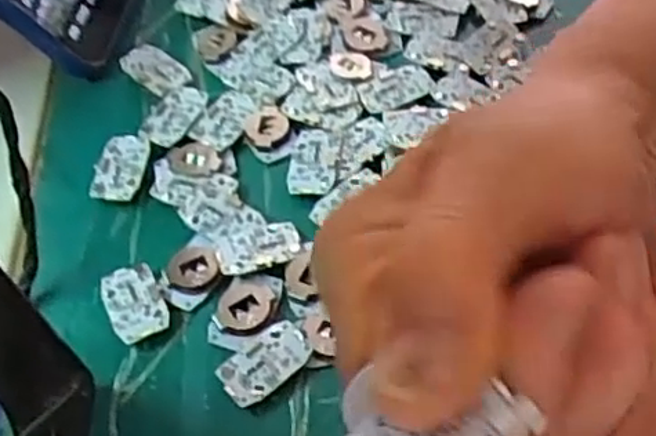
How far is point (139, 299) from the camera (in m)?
0.277
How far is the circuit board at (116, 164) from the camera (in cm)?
31.2
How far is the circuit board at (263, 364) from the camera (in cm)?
26.3
